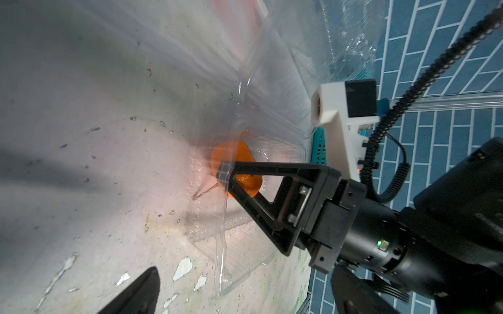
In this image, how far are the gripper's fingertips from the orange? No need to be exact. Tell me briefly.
The fingertips are 84 millimeters from the orange.
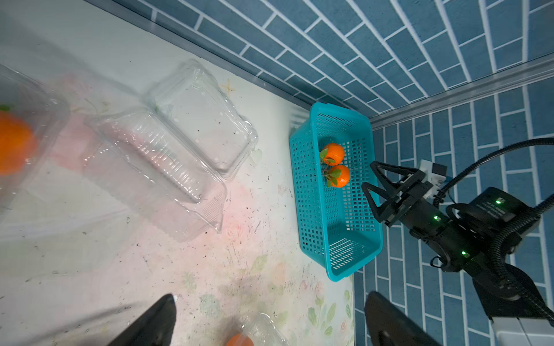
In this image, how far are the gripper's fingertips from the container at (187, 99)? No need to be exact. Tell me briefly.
The fingertips are 345 millimeters from the container at (187, 99).
